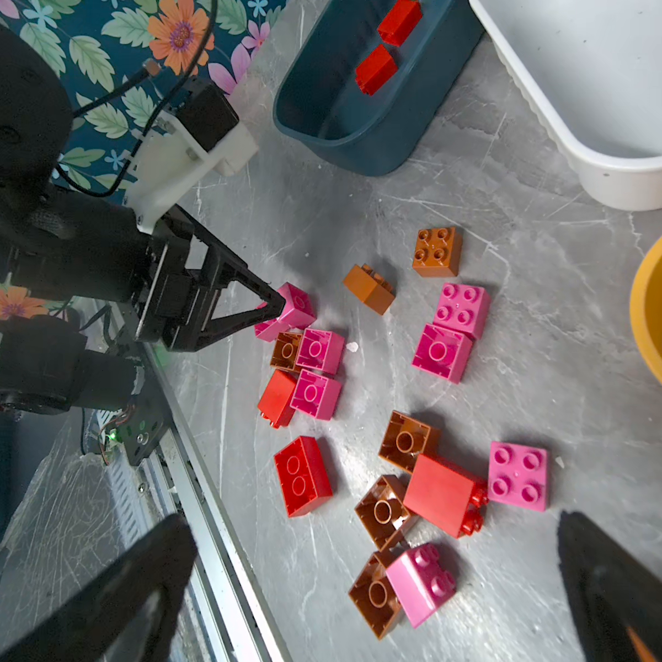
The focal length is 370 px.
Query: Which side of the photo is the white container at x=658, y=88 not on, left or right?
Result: left
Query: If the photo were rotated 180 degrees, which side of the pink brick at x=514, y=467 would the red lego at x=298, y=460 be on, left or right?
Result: right
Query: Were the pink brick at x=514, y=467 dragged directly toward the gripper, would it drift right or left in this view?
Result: left
